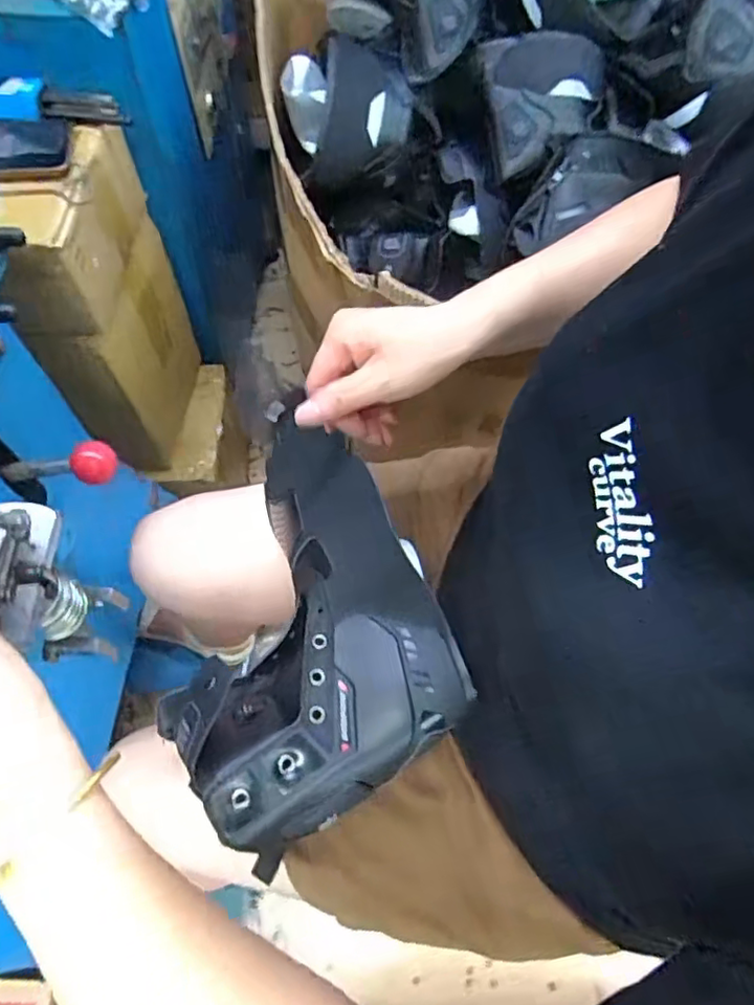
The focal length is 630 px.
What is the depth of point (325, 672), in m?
0.362
